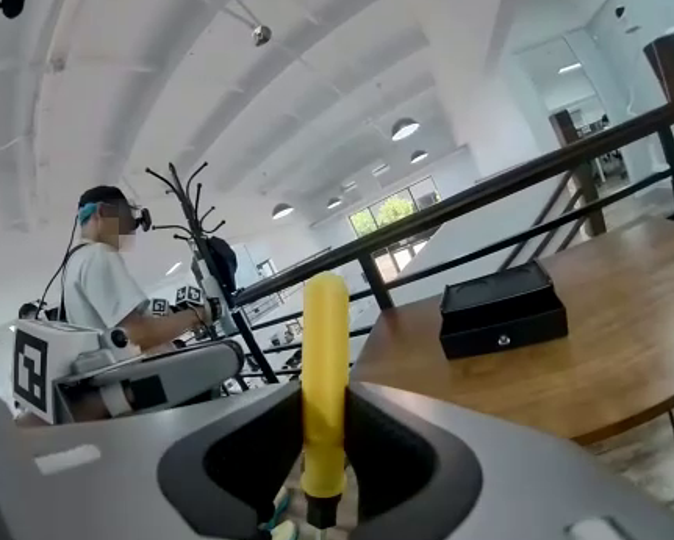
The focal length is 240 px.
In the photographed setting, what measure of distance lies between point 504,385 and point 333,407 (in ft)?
1.233

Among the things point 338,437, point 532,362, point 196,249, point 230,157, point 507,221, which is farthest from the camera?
point 230,157

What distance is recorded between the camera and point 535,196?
5.682 feet

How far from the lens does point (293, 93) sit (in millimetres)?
3265

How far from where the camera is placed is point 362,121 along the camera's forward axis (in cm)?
454.9

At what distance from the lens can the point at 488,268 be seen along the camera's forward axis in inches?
78.74

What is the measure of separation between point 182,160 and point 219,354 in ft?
15.337

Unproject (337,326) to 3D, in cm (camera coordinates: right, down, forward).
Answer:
(0.0, 2.4, 9.9)

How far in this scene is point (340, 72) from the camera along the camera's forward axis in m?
3.185

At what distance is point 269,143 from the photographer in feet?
13.910

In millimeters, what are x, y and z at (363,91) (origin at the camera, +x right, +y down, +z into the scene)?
(503, -3258, 3722)

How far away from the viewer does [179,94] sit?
229.3 centimetres

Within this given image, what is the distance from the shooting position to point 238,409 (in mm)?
72

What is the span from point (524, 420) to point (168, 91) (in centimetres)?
389.0

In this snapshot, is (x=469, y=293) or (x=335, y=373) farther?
(x=469, y=293)

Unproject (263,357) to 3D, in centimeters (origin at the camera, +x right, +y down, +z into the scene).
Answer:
(-34.3, 41.2, 104.3)

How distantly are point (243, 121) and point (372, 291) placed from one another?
154.04 inches

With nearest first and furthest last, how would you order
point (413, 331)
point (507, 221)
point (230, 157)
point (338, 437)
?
point (338, 437)
point (413, 331)
point (507, 221)
point (230, 157)

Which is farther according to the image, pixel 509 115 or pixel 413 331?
pixel 509 115

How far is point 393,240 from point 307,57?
343.9 centimetres

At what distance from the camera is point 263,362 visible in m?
1.037

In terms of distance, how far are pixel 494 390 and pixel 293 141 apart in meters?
5.154

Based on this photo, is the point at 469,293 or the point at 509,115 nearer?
the point at 469,293
